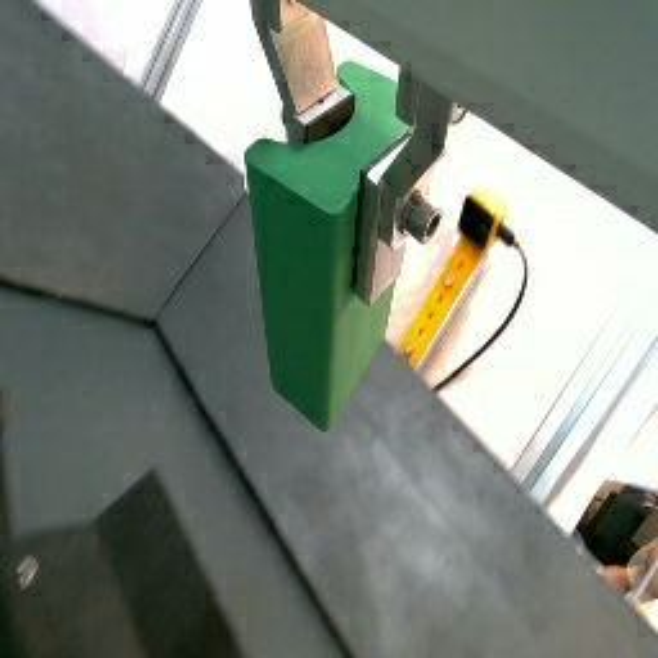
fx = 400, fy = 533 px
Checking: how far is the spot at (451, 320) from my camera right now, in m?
The depth is 0.522 m.
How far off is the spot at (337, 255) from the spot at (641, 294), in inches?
Just about 17.3 in.
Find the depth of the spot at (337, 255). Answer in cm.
I'd say 12.4 cm.
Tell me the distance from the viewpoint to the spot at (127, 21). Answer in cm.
87.5 cm from the camera.
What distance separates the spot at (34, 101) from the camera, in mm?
Its depth is about 370 mm.
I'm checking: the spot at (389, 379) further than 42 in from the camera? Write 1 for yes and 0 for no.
0
